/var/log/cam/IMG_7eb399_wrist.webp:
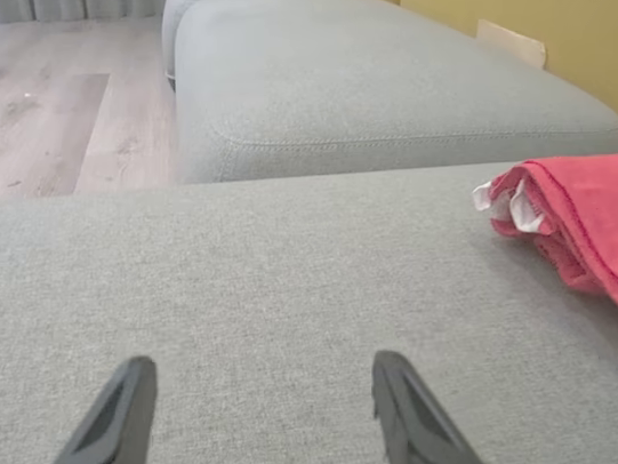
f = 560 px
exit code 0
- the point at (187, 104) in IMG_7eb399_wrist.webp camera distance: 87.7 centimeters
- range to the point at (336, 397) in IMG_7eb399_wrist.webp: 22.4 centimeters
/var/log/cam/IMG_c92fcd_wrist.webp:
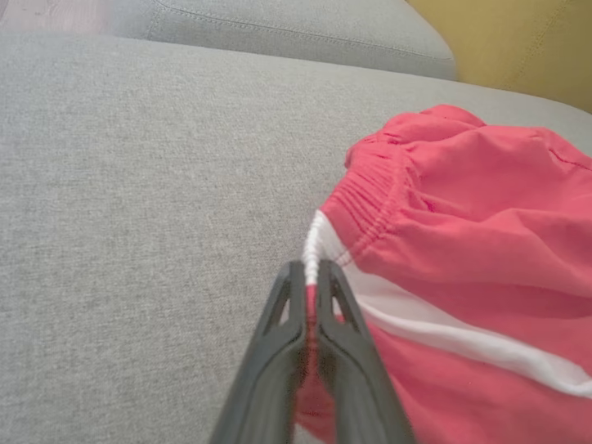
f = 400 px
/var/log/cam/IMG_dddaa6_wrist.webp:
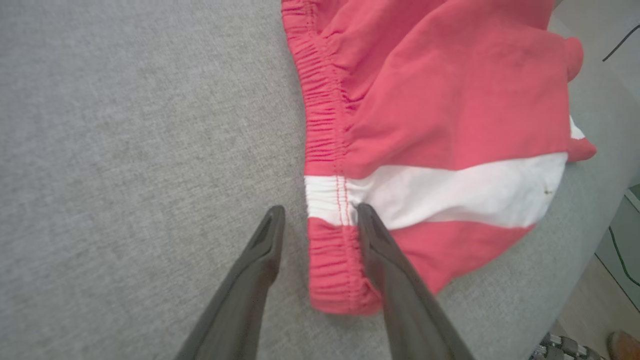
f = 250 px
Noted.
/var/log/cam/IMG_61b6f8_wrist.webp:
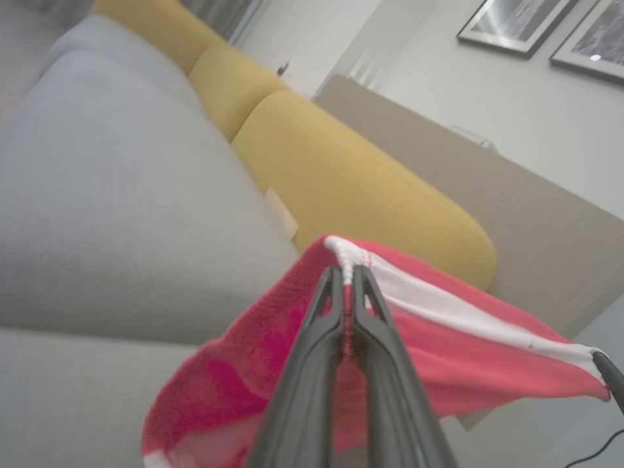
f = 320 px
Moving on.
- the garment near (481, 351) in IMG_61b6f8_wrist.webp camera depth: 12.8 centimeters
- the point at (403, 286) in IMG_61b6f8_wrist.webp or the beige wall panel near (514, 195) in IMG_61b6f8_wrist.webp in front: the point at (403, 286) in IMG_61b6f8_wrist.webp
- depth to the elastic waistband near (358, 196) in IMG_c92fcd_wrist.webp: 11.5 centimeters
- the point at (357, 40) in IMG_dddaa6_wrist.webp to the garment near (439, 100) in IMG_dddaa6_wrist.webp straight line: 5.1 centimeters
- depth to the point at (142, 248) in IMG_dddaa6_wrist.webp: 8.8 centimeters
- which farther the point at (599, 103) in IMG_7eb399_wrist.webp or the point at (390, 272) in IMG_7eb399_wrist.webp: the point at (599, 103) in IMG_7eb399_wrist.webp
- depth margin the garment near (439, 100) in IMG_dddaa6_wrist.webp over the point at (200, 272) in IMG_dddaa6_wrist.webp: 2.4 centimeters
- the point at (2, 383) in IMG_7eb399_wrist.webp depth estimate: 22.3 centimeters
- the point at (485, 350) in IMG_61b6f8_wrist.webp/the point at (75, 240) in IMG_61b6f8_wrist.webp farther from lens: the point at (75, 240) in IMG_61b6f8_wrist.webp
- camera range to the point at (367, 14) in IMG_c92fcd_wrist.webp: 64.7 centimeters
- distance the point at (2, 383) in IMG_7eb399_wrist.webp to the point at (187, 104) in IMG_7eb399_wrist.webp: 70.5 centimeters
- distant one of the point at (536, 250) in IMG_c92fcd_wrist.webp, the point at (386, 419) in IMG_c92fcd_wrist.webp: the point at (536, 250) in IMG_c92fcd_wrist.webp
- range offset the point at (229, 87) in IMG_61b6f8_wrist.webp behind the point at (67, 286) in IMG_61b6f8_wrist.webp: 127.6 centimeters
